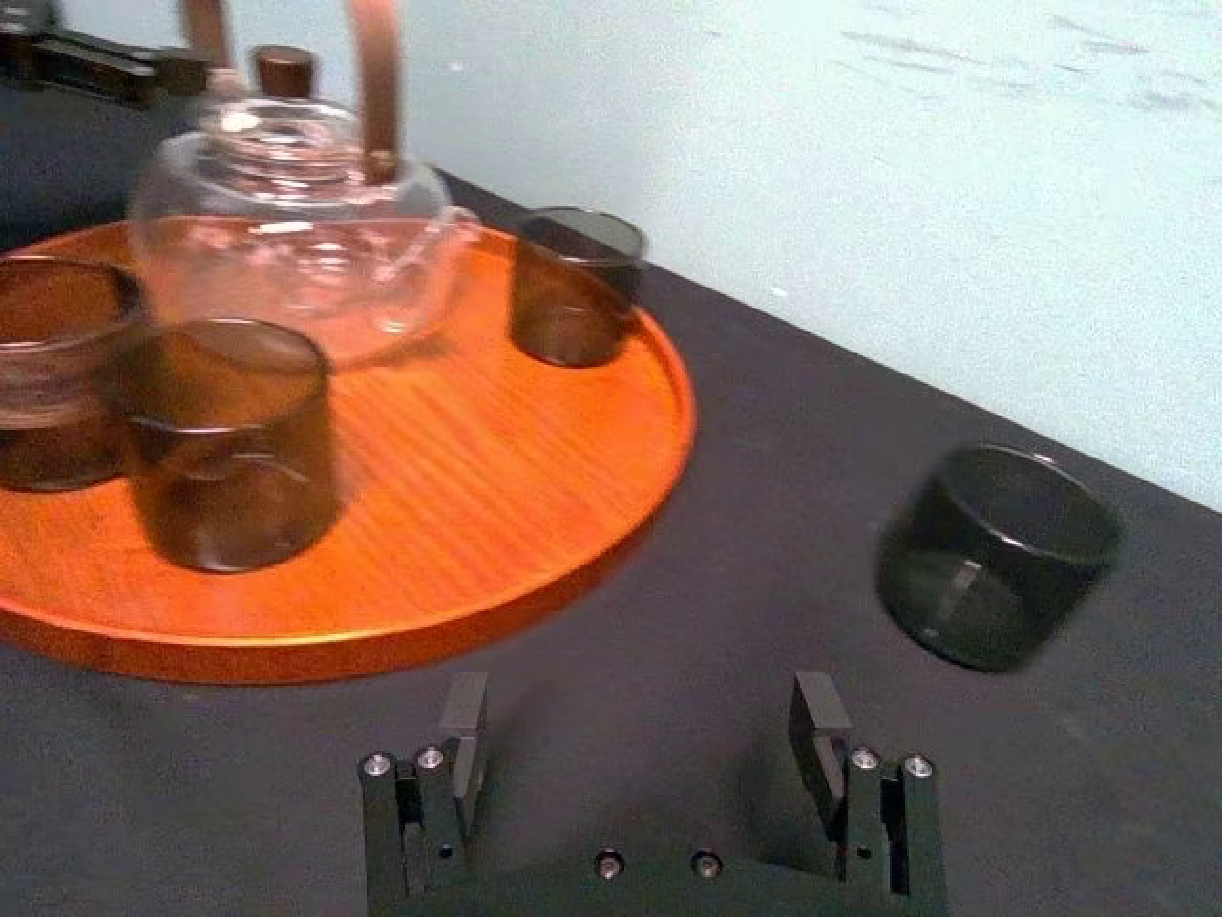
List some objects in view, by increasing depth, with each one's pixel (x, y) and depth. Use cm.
- dark glass cup: [228, 447], 21.5 cm
- dark glass cup: [988, 560], 24.8 cm
- dark glass cup: [62, 319], 28.1 cm
- round wooden tray: [487, 486], 30.2 cm
- clear glass teapot: [289, 207], 30.6 cm
- dark glass cup: [577, 272], 35.3 cm

